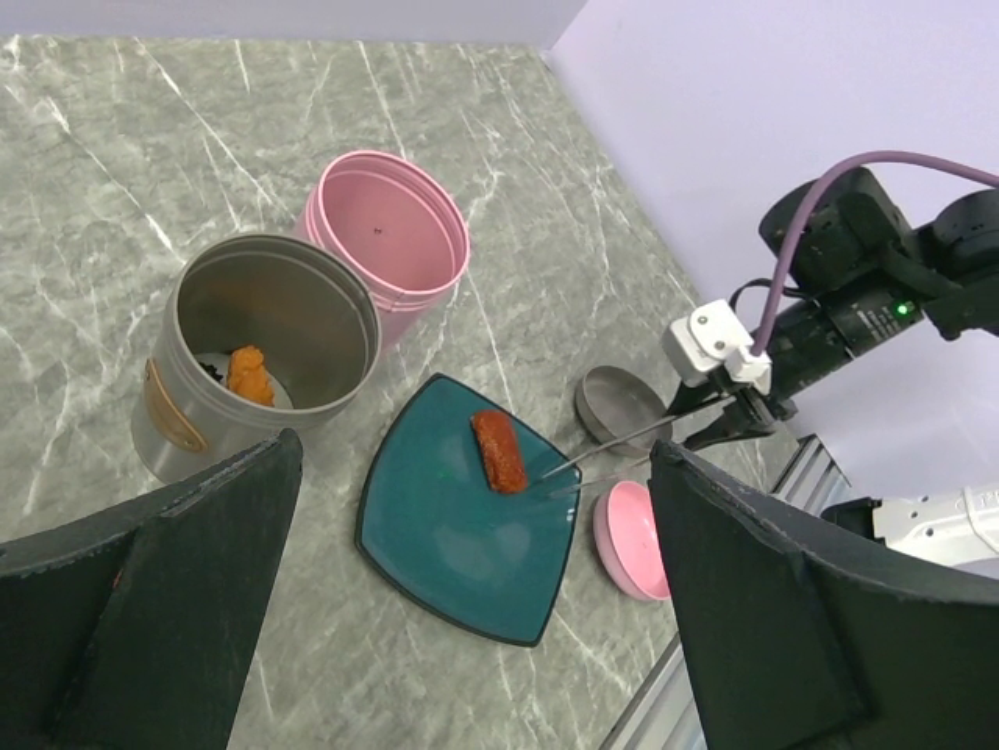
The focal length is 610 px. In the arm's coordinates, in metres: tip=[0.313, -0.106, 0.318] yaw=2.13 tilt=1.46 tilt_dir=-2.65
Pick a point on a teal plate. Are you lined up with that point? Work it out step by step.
Teal plate: pixel (476, 553)
Going straight down, the gripper lands at: (218, 627)
Offset right in the picture: about 0.174 m
Offset up in the picture: about 0.073 m
Picture right, in the arm's axes = (cos(yaw), sin(yaw)) = (cos(2.13), sin(2.13)) = (-0.531, 0.848)
Picture up, in the arm's axes = (-sin(yaw), cos(yaw)) = (-0.848, -0.531)
Move = offset right * picture right + offset up * picture up = 0.174 * (-0.531, 0.848) + 0.073 * (-0.848, -0.531) = (-0.154, 0.109) m
Target = tip + move = (0.313, -0.106) + (-0.154, 0.109) = (0.159, 0.003) m
Length of the move = sqrt((-0.154)^2 + 0.109^2) = 0.189 m
Lined up (within 0.02 m)? 0.189 >= 0.02, so no
